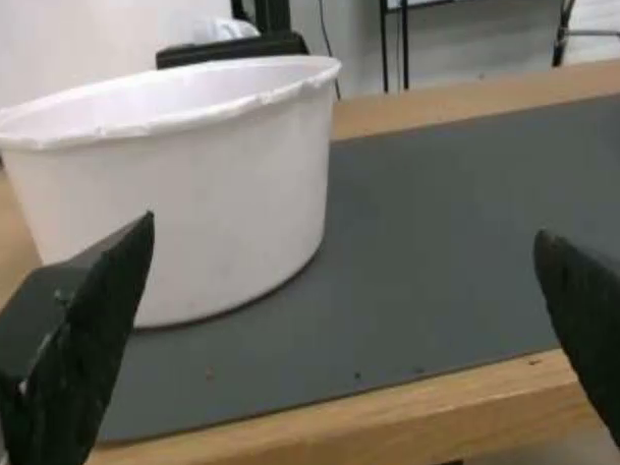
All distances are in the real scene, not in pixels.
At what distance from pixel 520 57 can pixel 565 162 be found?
3.13 metres

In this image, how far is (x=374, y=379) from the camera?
0.22 metres

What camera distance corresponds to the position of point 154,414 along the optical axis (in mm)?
220

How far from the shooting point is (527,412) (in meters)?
0.21

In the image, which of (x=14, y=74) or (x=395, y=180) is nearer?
(x=395, y=180)

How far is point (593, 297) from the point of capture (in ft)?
0.33

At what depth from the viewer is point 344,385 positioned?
223 millimetres

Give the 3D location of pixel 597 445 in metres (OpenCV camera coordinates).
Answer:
(0.765, 0.426, 1.308)

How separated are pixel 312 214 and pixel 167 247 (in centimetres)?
9.4

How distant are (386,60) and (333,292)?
2.68 metres

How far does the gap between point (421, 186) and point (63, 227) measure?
27.9cm

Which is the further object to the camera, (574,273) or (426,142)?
(426,142)

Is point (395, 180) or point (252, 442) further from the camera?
point (395, 180)

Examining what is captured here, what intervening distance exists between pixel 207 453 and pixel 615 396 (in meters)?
0.15

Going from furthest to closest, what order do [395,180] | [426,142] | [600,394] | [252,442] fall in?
[426,142]
[395,180]
[252,442]
[600,394]

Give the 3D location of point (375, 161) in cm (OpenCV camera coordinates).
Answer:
(6.4, -5.3, 48.8)

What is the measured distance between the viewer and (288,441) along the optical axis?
0.667ft

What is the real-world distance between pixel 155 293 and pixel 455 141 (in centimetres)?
36.1

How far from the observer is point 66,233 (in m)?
0.25

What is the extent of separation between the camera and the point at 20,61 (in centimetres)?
76.8

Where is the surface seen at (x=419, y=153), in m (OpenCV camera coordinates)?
(0.110, -0.060, 0.498)

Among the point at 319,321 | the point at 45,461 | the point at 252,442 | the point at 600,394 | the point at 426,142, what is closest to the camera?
the point at 45,461

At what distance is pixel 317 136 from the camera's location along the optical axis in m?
0.29
